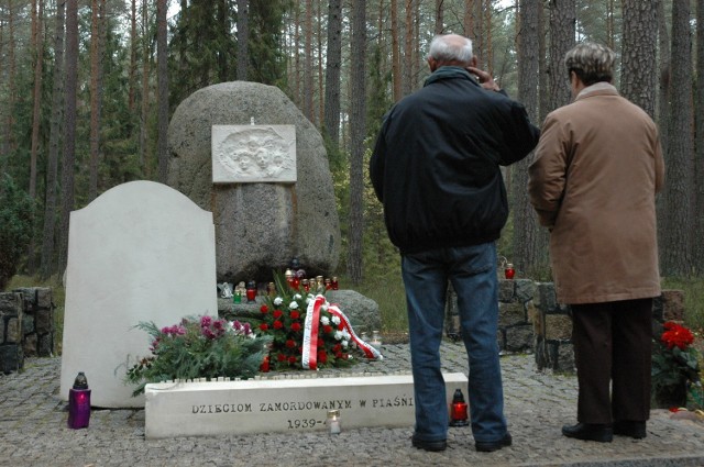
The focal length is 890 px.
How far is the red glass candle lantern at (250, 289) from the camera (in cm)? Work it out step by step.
Edges: (252, 280), (250, 302)
True size ≈ 23.6 cm
Size in pixels = sqrt((252 - 250)^2 + (302 - 280)^2) = 22 px
Distance from the camera = focal length * true size / size in pixels = 890 * 23.6 / 22 = 954.7 cm
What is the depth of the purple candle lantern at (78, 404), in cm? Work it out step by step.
Edges: (80, 371), (78, 429)
True size ≈ 35.4 cm
Size in pixels = sqrt((80 - 78)^2 + (429 - 371)^2) = 58 px
Distance from the camera = focal length * true size / size in pixels = 890 * 35.4 / 58 = 543.2 cm
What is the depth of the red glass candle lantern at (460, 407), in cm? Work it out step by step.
Edges: (459, 388), (459, 427)
True size ≈ 22.3 cm
Size in pixels = 427 - 388 = 39 px
Distance from the camera = focal length * true size / size in pixels = 890 * 22.3 / 39 = 508.9 cm
